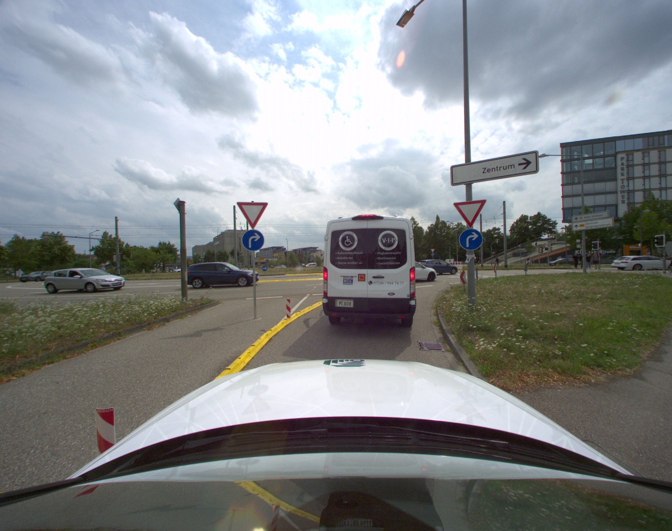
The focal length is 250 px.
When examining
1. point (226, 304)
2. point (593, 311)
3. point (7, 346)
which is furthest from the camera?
point (226, 304)

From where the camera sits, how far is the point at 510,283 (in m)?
13.4

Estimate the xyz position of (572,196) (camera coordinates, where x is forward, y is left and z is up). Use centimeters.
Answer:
(6095, -5607, 1622)

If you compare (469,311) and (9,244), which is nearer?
(469,311)

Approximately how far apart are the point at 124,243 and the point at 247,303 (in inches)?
2873

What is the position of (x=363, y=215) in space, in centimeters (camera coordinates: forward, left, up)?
(524, -47, 100)

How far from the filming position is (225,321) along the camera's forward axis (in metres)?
6.55

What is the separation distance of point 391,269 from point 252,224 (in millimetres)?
4126

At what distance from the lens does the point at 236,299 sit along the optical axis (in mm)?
10922

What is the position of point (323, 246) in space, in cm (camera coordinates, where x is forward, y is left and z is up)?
(530, 37, 37)

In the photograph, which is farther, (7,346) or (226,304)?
(226,304)

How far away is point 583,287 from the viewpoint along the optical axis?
1124 cm

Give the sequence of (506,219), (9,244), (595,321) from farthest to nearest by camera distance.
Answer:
(9,244), (506,219), (595,321)

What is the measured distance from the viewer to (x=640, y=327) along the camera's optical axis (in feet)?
16.1

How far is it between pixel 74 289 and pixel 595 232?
72222 mm

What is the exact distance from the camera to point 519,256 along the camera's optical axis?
68.2m

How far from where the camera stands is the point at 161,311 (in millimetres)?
6877

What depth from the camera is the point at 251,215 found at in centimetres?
698

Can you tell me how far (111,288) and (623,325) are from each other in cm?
2313

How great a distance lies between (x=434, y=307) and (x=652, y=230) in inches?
2030

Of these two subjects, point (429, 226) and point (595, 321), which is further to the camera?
point (429, 226)

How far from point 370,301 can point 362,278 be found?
1.60 feet

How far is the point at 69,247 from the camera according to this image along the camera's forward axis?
4942 centimetres
